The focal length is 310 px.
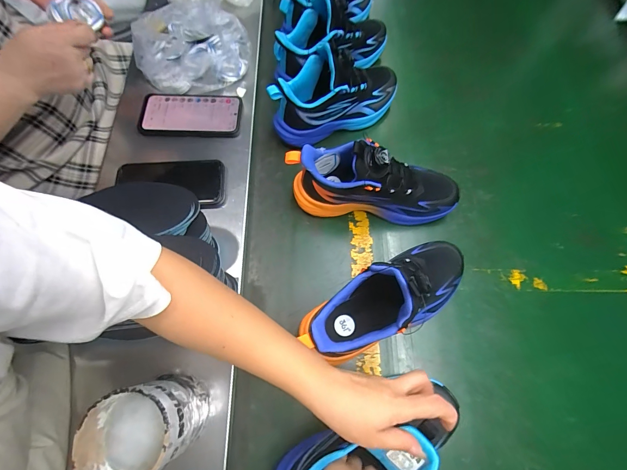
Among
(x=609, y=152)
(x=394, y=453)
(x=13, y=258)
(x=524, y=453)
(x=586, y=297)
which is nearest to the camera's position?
(x=13, y=258)

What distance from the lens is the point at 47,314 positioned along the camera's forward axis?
201 mm

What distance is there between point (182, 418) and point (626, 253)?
67.9cm

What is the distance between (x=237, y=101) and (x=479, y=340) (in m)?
0.539

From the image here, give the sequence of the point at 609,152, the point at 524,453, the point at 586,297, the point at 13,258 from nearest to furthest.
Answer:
the point at 13,258 → the point at 524,453 → the point at 586,297 → the point at 609,152

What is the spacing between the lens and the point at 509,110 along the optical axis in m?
0.597

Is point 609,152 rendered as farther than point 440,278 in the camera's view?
Yes

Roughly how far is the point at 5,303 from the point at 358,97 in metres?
0.501

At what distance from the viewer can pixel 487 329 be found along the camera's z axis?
44.8 cm

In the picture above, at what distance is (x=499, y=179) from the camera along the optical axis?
541 mm

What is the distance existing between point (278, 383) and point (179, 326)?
9.5 centimetres

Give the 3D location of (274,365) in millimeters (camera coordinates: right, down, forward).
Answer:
(-33, 109, 260)

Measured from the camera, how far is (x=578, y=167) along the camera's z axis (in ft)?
1.846

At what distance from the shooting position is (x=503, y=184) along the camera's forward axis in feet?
1.763

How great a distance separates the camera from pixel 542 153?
568 mm

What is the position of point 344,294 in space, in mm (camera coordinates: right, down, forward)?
(37, 69, 366)

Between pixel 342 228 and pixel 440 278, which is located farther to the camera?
pixel 342 228

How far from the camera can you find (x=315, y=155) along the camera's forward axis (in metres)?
0.431

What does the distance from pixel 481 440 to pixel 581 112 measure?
2.117 feet

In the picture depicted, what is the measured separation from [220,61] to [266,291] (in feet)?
1.369

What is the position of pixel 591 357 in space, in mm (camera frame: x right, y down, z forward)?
(393, 173, 440)

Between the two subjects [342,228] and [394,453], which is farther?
[342,228]

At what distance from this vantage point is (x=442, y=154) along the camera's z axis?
558 millimetres
